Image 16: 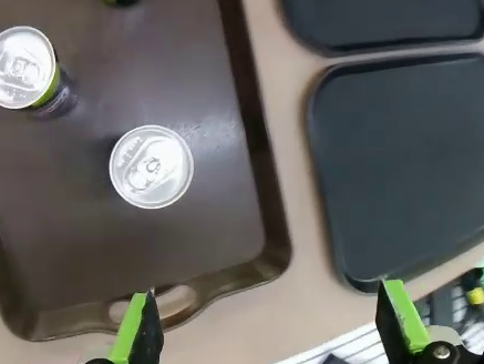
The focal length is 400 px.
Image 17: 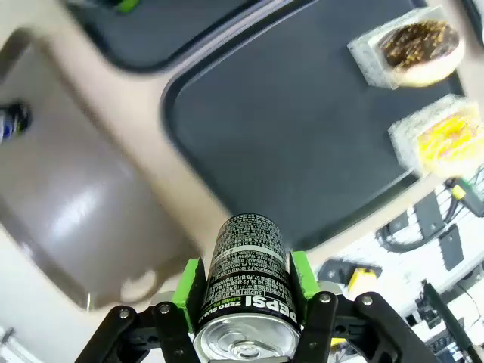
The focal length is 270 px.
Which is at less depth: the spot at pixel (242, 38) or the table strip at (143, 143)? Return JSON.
{"answer": "spot at pixel (242, 38)"}
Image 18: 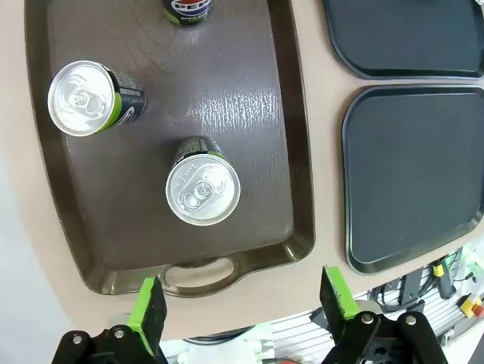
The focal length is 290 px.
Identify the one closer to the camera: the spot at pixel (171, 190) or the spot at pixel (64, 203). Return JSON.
{"answer": "spot at pixel (171, 190)"}
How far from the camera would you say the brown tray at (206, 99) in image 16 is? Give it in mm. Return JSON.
{"answer_mm": 371}
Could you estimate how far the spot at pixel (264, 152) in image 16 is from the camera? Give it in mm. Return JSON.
{"answer_mm": 379}
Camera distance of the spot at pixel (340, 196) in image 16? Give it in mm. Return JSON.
{"answer_mm": 422}
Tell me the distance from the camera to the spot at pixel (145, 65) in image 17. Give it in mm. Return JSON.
{"answer_mm": 258}
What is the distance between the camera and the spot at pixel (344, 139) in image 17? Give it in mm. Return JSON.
{"answer_mm": 292}
